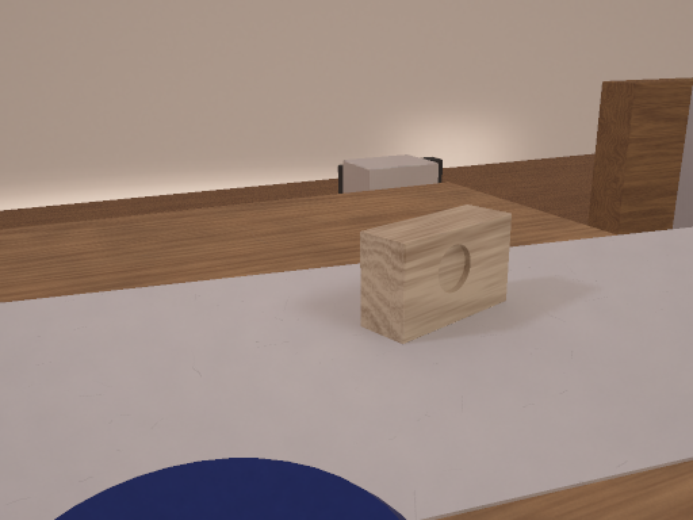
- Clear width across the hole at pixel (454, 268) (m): 0.023
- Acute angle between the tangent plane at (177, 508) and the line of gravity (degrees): 90
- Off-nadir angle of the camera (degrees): 72
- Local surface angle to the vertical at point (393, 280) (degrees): 0
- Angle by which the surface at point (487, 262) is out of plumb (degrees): 0
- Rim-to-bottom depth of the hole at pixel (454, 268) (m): 0.003
